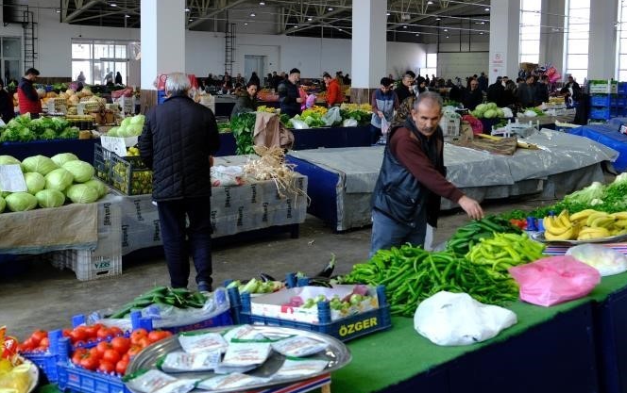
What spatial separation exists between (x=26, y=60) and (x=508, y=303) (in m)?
28.0

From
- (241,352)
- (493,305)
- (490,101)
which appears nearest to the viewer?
(241,352)

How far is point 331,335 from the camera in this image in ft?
8.76

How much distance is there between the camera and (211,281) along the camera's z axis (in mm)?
5290

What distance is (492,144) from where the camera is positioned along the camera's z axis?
995 cm

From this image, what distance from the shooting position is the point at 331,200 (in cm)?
799

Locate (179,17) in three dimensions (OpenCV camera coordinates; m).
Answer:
(-2.09, -2.80, 12.34)

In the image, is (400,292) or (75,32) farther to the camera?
(75,32)

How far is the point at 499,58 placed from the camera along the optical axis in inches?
727

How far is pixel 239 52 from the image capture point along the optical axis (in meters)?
34.4

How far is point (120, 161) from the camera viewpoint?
663 cm

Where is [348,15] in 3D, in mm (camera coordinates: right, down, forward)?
(1663, -8505, 37018)

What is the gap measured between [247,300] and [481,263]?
136cm

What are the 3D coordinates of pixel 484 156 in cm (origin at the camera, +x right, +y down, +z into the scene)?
(204, -47, 944)

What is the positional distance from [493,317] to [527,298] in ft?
1.53

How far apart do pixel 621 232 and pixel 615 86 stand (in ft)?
37.1

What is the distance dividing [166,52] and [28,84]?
6.85 ft

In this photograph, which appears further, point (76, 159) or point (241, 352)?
point (76, 159)

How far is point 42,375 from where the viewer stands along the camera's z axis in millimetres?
2461

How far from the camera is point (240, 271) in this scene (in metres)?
6.57

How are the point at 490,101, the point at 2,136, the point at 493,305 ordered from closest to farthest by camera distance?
the point at 493,305 → the point at 2,136 → the point at 490,101

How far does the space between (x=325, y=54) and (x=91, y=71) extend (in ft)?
38.6

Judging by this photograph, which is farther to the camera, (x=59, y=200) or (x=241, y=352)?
(x=59, y=200)
